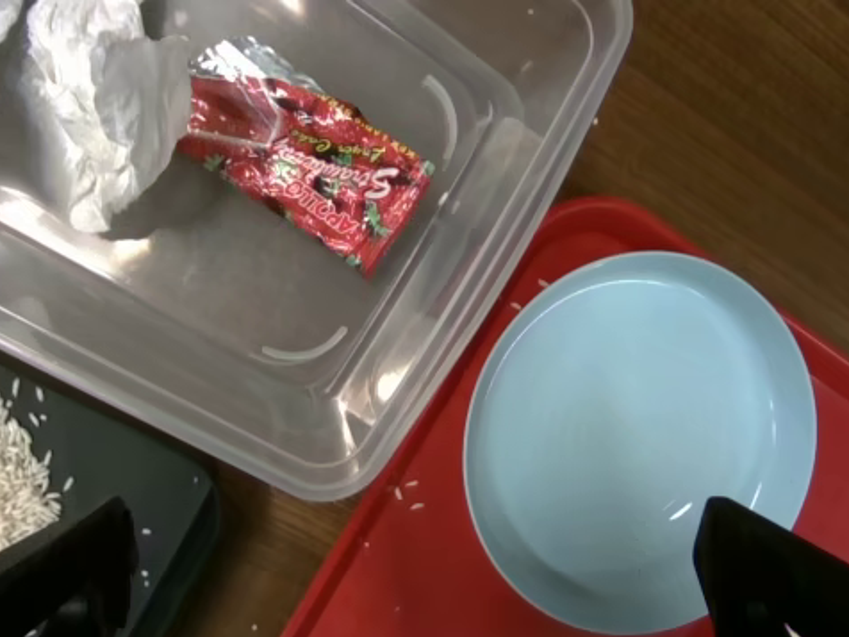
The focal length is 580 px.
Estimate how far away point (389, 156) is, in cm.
23.3
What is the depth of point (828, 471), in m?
0.321
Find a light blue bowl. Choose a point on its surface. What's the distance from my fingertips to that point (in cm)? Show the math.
Where the fingertips would meet: at (413, 527), depth ≈ 9.5 cm
Light blue bowl: at (642, 404), depth ≈ 29.6 cm
Forward = object depth - fingertip depth = 29.6 - 9.5 = 20.1 cm
Right of the fingertips ≈ 11.5 cm
Down from the fingertips ≈ 0.8 cm
Distance = √(forward² + right² + down²) = √(20.1² + 11.5² + 0.8²) = 23.2 cm
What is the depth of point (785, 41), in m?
0.306
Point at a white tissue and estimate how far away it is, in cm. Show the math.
Pixel: (111, 79)
Edges: (49, 117), (188, 113)
Apparent size = √((188 - 49)² + (117 - 113)²) = 139 px
Real size ≈ 5.2 cm
Depth = focal length × real size / apparent size = 580 × 5.2 / 139 = 21.7 cm
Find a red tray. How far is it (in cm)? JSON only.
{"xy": [409, 586], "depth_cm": 27.9}
